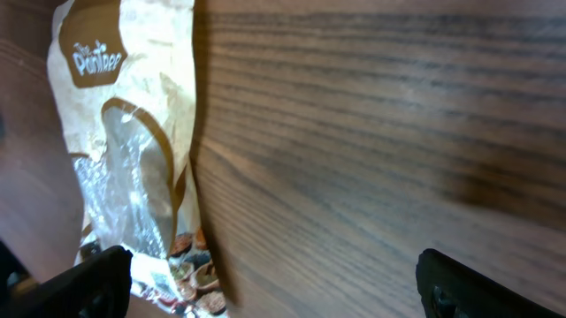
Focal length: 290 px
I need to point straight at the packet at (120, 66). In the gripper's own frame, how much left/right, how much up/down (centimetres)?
Go 9.0 centimetres to the left and 5.1 centimetres up.
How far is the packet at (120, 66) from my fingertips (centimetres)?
Something like 13.9 centimetres.
